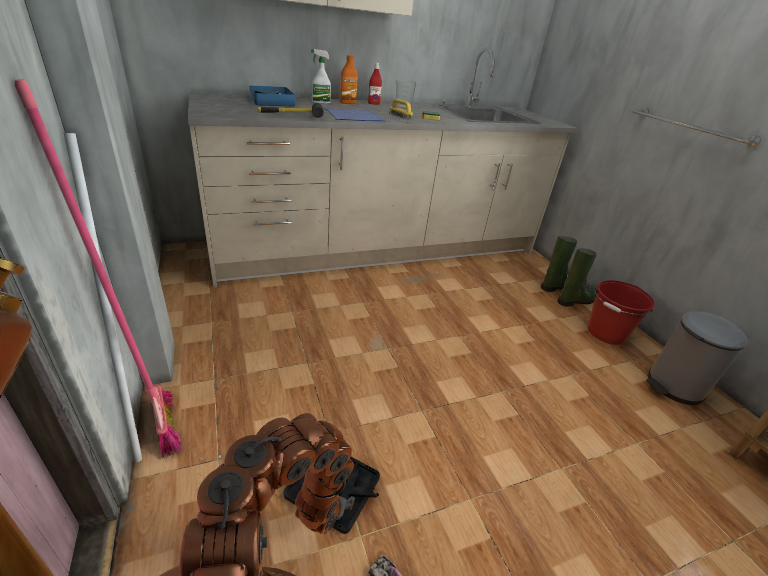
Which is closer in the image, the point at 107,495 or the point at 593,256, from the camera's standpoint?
the point at 107,495

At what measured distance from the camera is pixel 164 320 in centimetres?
172.2

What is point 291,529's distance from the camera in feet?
4.246

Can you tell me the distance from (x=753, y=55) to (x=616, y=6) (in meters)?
0.848

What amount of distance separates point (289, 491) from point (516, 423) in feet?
3.100

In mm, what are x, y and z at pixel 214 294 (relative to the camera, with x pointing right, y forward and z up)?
(-931, 2276, -36)

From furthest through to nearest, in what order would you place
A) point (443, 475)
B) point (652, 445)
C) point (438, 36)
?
point (438, 36) → point (652, 445) → point (443, 475)

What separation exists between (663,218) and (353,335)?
175.7 cm

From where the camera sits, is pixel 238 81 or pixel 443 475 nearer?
pixel 443 475

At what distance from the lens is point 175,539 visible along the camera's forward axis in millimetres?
1238

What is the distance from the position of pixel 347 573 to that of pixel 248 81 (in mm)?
2396

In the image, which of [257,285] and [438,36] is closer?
[257,285]

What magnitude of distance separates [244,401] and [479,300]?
1449 millimetres

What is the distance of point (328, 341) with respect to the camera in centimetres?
204.7

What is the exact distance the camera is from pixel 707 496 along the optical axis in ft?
5.043

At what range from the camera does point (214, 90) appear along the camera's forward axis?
2.313 m

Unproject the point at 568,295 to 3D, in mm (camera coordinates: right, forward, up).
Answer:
(1107, 2486, -45)

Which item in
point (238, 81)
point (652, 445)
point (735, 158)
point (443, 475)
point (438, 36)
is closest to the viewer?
point (443, 475)

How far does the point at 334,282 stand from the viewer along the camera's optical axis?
8.194ft

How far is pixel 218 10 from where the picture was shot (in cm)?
212.9

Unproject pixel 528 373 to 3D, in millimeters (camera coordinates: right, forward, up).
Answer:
(697, 1998, -412)

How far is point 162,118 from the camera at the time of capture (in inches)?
90.53

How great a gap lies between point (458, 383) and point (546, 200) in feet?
5.282
